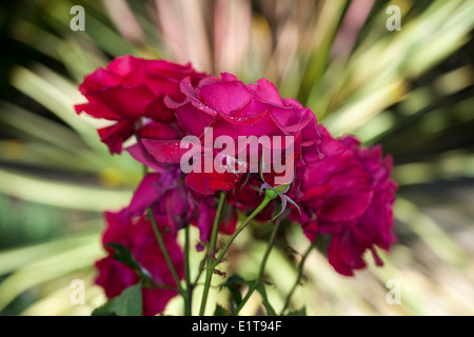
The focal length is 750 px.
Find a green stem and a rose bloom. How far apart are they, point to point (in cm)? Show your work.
Green stem: pixel (212, 252), depth ≈ 38.5 cm
Rose bloom: pixel (233, 123), depth ≈ 35.8 cm
Offset across the image ≈ 6.5 cm
Depth offset = 38.5 - 35.8 = 2.7 cm
Straight-line distance = √(offset across the image² + depth offset²) = √(6.5² + 2.7²) = 7.0 cm
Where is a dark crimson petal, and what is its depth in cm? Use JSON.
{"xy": [124, 99], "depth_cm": 42.3}
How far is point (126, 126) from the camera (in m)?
0.441
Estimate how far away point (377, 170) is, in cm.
45.2
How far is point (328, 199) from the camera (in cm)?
43.1
